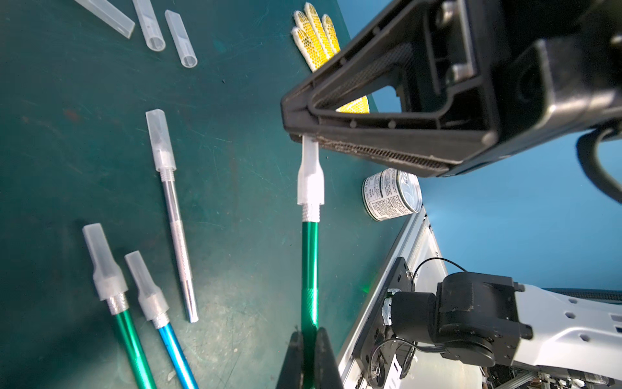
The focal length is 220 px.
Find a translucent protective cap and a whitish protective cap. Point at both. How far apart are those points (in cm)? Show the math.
Translucent protective cap: at (156, 119), depth ≈ 15.2 cm
Whitish protective cap: at (111, 285), depth ≈ 12.3 cm
Difference across the image ≈ 9.9 cm
Depth difference = 15.2 − 12.3 = 2.9 cm
Total distance = √(difference across the image² + depth difference²) = √(9.9² + 2.9²) = 10.3 cm
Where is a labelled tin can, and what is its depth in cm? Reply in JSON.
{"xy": [392, 191], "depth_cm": 29.6}
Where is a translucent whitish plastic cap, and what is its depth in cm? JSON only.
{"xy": [173, 18], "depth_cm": 17.4}
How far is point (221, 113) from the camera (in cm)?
19.2
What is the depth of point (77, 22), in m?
0.135
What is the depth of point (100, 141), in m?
0.133
